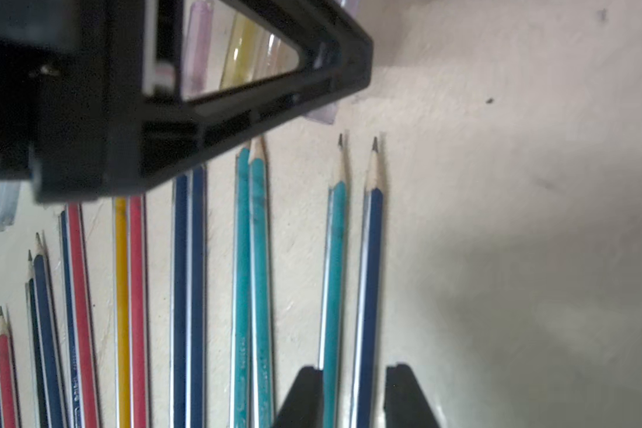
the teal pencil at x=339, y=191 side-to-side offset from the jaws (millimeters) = 7 left
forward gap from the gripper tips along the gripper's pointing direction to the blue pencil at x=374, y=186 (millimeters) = 65
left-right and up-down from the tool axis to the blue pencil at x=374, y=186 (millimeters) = 6 right / 18 up
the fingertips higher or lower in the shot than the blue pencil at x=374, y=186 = lower
